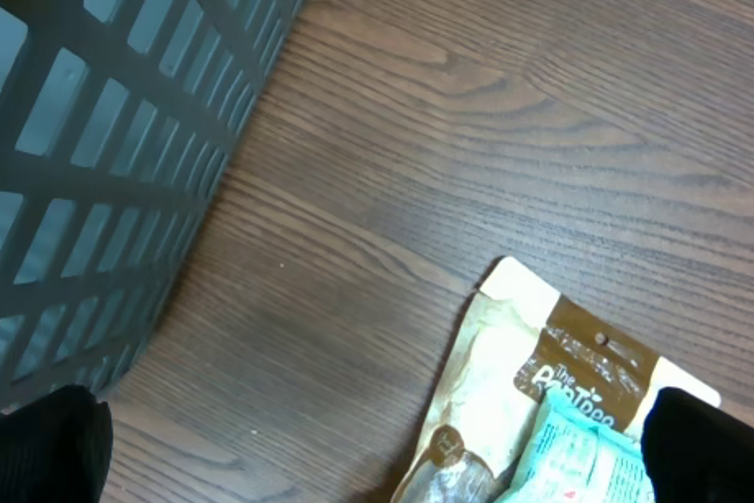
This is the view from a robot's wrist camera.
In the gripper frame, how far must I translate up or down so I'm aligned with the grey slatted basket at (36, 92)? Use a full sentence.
For the arm to point straight at the grey slatted basket at (36, 92), its up/down shift in gripper coordinates is 4.7 cm up.
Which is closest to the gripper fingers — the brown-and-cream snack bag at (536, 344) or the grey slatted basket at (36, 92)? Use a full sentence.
For the brown-and-cream snack bag versus the grey slatted basket, the item nearer the tool tip is the grey slatted basket.
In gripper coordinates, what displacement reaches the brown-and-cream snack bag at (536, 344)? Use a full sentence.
In the end effector's own frame, reaching the brown-and-cream snack bag at (536, 344) takes a move of 10.4 cm right, 12.3 cm down and 17.8 cm forward.
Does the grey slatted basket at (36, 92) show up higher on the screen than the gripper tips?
Yes.
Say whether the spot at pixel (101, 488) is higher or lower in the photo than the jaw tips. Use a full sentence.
In the photo, the spot at pixel (101, 488) appears lower than the jaw tips.
